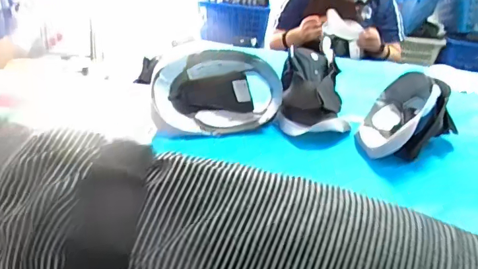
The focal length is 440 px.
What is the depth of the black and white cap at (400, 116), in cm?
87.8
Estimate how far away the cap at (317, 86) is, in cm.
94.2
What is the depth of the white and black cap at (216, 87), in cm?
90.9
